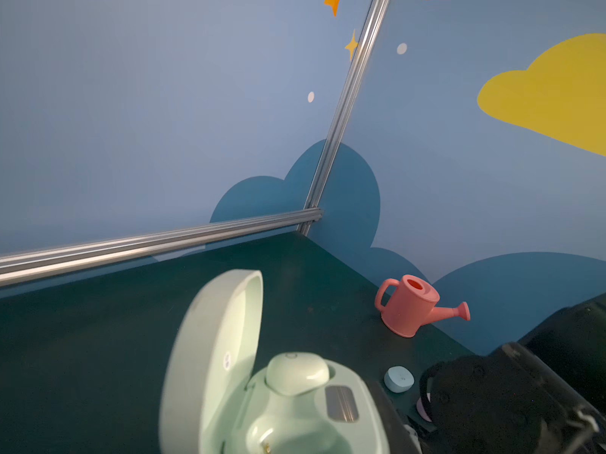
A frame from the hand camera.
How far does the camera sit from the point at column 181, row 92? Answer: 18.2 in
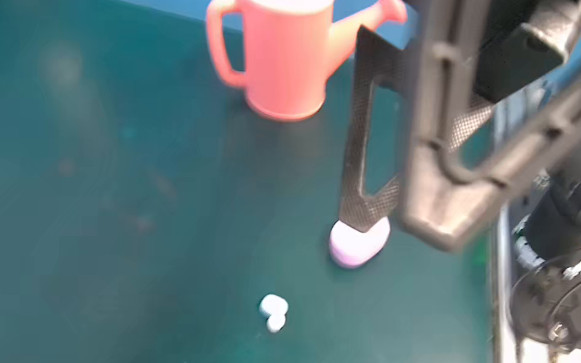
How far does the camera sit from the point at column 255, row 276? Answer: 14.0 in
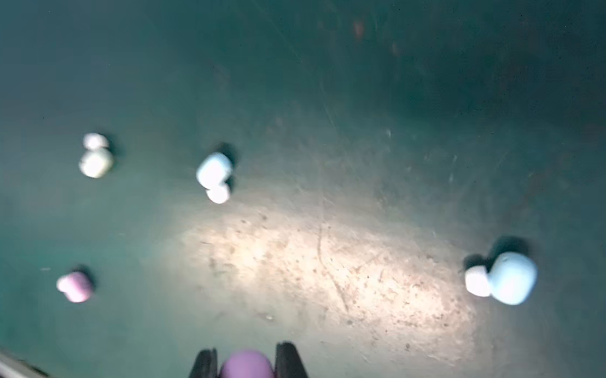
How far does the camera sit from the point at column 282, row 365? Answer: 3.8 in
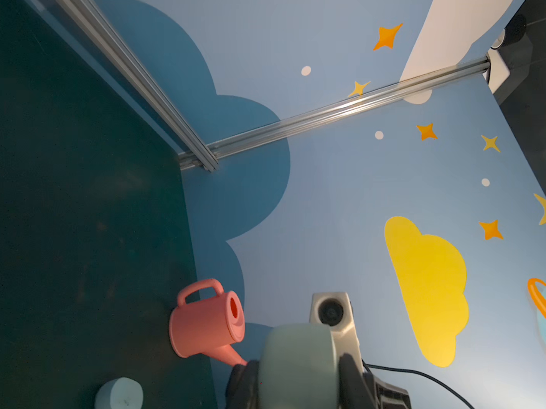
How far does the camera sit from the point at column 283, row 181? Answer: 27.4 in
